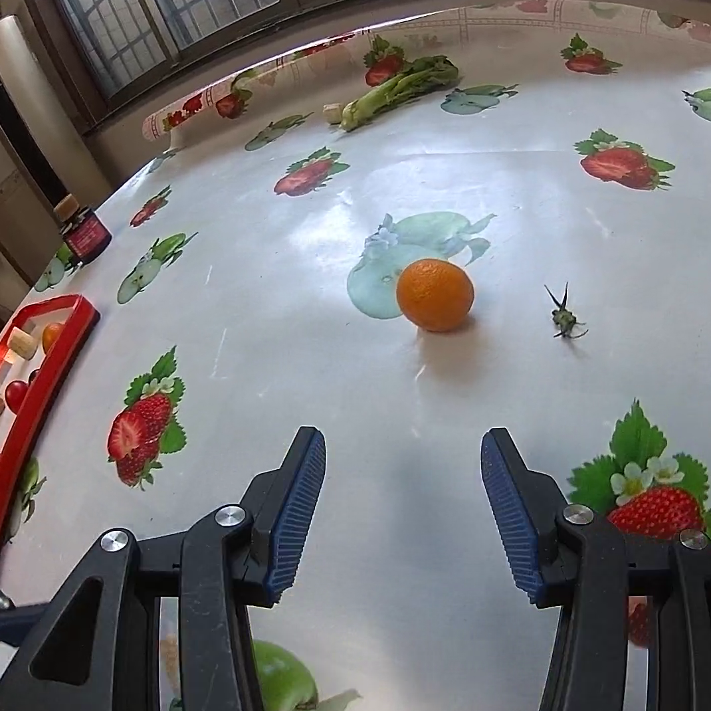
(1) Tell me the distance between the orange at (435, 292) and the red-rimmed tray at (77, 316). (Unit: centimetres) A rough figure will do.
Solution: About 32 cm.
(2) Can you estimate how wide the orange at (435, 292) actually is? (Unit: centimetres) A rough figure will do.
Solution: About 4 cm.
(3) What's the depth of the red-rimmed tray in this frame? (Unit: centimetres) A rough figure will do.
Solution: About 28 cm.
